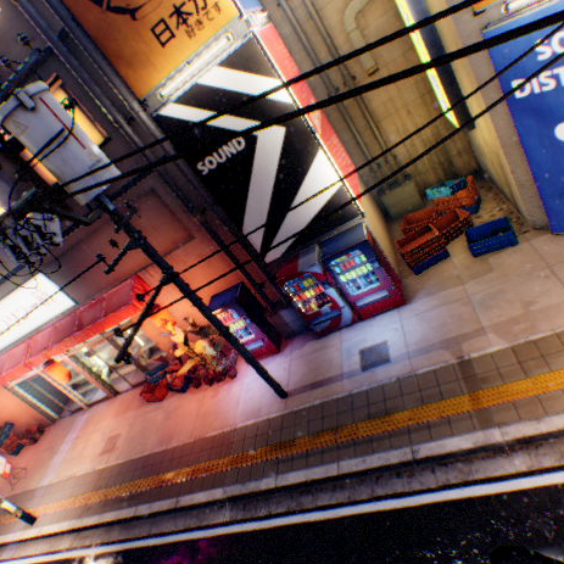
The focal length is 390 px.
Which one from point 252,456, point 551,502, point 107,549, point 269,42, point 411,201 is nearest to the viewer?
point 551,502

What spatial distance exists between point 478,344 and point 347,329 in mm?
3114

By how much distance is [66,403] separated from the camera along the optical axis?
1666 centimetres

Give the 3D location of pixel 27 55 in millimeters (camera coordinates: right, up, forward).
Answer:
(-5279, 4696, 7621)

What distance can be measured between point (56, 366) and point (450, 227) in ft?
42.0

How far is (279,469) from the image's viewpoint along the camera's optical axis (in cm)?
800

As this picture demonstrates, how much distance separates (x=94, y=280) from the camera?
37.6 feet

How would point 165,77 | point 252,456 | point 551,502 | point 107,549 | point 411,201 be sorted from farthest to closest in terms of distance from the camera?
point 411,201, point 107,549, point 252,456, point 165,77, point 551,502

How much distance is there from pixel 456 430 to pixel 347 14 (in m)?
9.67

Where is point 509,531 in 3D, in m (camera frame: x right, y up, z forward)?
(3.02, -3.33, 5.50)

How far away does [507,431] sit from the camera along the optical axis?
6.22 metres

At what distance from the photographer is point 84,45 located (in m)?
7.12

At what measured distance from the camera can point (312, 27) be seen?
998 cm

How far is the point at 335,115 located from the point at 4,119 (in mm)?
8546

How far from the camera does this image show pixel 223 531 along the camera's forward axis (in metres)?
7.92

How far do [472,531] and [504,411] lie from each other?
184cm

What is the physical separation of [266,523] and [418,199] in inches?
375

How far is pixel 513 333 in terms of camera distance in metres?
7.38

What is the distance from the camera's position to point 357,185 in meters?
10.2

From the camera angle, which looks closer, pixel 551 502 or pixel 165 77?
pixel 551 502

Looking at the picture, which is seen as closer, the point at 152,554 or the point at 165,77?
the point at 165,77

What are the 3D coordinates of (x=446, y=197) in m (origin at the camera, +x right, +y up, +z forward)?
(4.31, 2.24, 10.57)

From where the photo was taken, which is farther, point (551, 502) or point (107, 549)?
point (107, 549)
